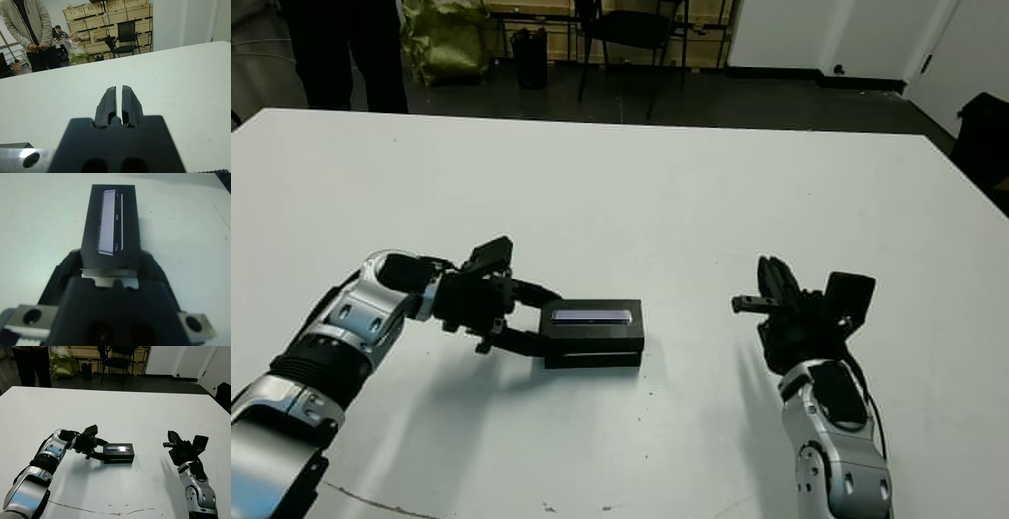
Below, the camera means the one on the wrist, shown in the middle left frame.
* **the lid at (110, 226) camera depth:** 0.109 m
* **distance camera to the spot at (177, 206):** 0.180 m
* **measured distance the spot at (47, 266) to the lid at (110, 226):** 0.094 m
